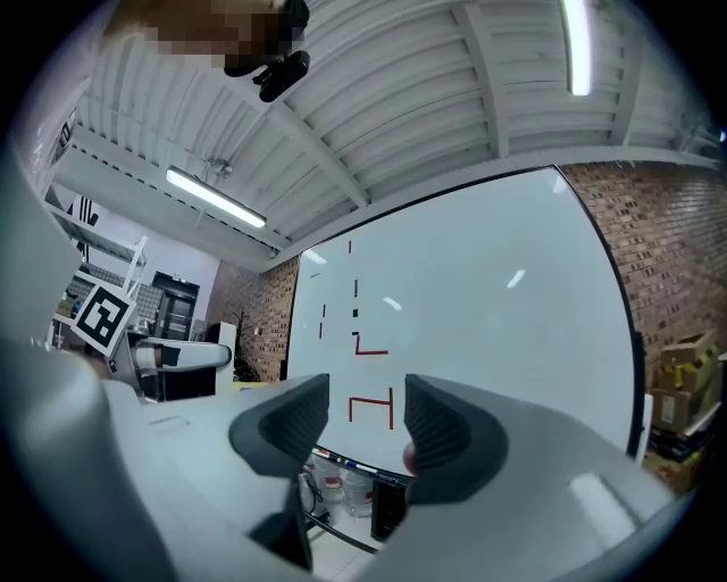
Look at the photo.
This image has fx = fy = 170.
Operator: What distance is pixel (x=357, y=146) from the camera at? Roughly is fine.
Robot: I'd say 1.4 m.
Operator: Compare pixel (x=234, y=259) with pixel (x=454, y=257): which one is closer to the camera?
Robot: Pixel (x=454, y=257) is nearer.
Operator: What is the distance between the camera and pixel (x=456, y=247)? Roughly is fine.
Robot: 0.5 m, roughly.
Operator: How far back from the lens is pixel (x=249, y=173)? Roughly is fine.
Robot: About 1.5 m.
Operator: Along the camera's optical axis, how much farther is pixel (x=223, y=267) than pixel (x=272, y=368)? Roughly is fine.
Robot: That's about 3.2 m.
